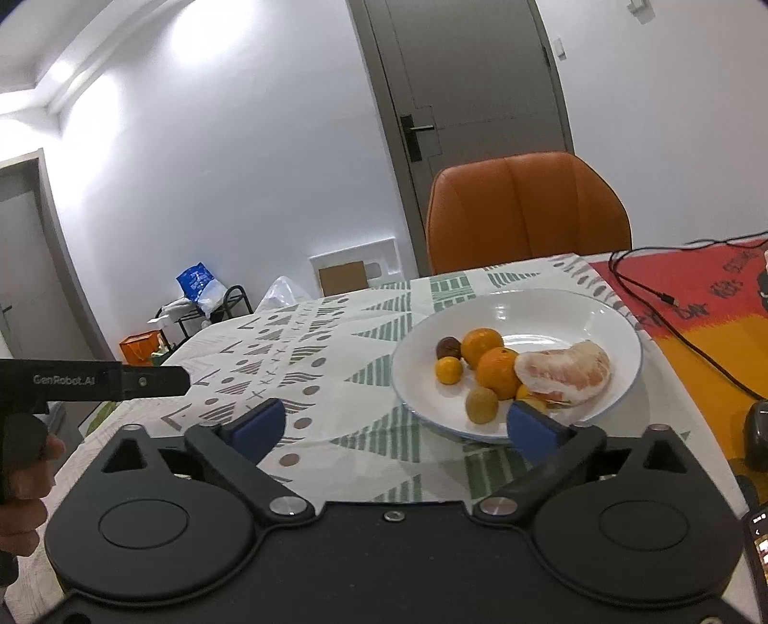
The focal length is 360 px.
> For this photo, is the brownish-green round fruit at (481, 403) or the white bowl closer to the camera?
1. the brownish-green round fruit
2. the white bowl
1.
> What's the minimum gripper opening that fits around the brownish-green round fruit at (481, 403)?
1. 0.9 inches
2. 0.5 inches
1.
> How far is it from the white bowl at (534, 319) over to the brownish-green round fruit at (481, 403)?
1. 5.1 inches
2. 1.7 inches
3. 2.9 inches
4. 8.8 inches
1.
